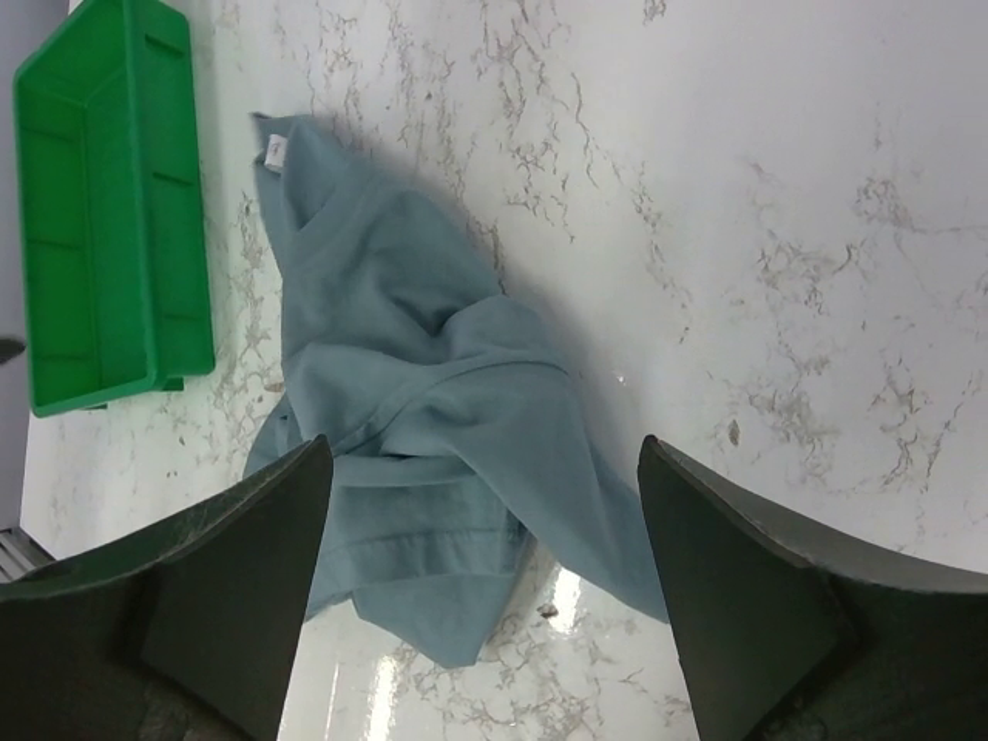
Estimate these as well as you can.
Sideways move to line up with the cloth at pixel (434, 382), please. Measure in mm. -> 26 mm to the left
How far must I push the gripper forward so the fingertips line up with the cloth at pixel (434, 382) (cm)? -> 11.3 cm
